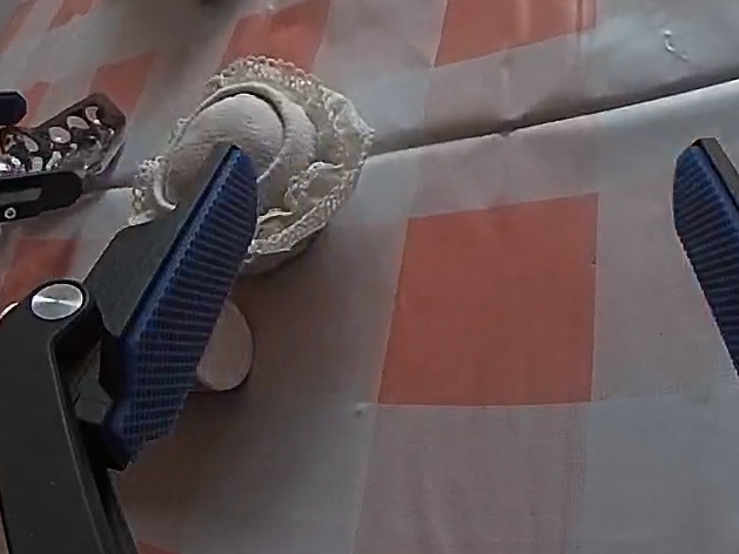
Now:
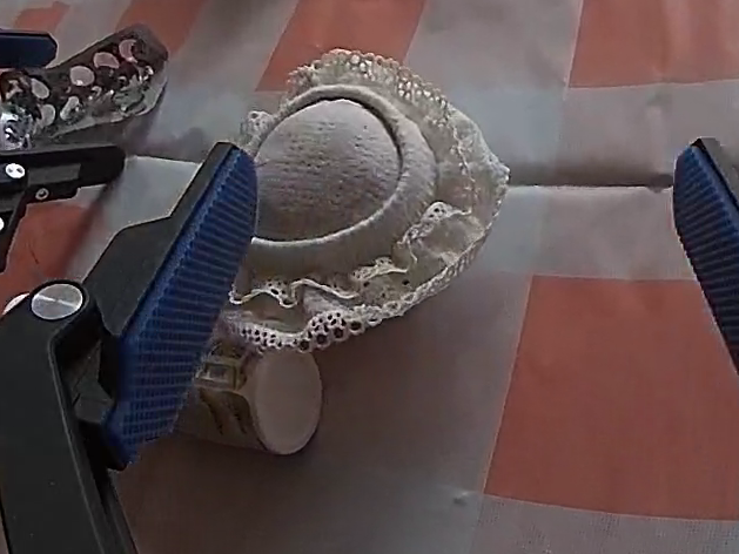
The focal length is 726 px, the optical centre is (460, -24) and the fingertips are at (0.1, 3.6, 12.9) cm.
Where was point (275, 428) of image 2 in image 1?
[215, 370]
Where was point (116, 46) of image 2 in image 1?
[84, 111]
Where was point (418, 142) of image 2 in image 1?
[301, 118]
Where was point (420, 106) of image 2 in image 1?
[303, 92]
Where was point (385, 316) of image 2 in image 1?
[278, 252]
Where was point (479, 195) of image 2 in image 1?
[350, 152]
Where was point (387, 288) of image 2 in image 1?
[275, 227]
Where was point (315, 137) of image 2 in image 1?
[217, 122]
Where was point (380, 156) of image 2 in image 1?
[267, 129]
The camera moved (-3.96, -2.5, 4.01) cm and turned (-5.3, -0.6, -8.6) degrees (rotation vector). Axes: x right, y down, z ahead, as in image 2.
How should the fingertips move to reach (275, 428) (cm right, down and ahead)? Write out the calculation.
Match in image 1: (215, 370)
Lens distortion: too large to triangulate
Depth by eye ≈ 14.0 cm
Right of the camera ≈ -4.3 cm
Down from the camera ≈ 10.5 cm
Offset = (right, down, depth) - fingertips = (-4.3, 10.5, 14.0) - (0.1, 3.6, 12.9) = (-4.4, 6.9, 1.1) cm
If I closed now, would that point be between the fingertips? no
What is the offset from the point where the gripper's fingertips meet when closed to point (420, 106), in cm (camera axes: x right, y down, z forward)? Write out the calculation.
Match in image 1: (303, 92)
Lens distortion: small
With the camera's turn undone = (303, 92) rotated by (5.3, 0.6, 8.6) degrees = (302, 0)
Shift in x = 302 - 420 = -118 px
Pixels from centre = 302 - 460 = -158 px
Depth = (focal length × move right - pixels from centre × move ahead) / shift = (726 × (-3.96) - (-158) × 4.01) / (-118) = (-2874.96 - (-633.58)) / (-118) = -2241.38 / (-118) = 19.0 cm
Right of the camera = (x - centre x) × depth / focal length = (420 - 460) × 19.0 / 726 = -1.0 cm
Down from the camera = (y - centre y) × depth / focal length = (106 - (-24)) × 19.0 / 726 = 3.4 cm
Offset = (right, down, depth) - fingertips = (-1.0, 3.4, 19.0) - (0.1, 3.6, 12.9) = (-1.1, -0.2, 6.1) cm
If I closed now, would that point be between the fingertips? no
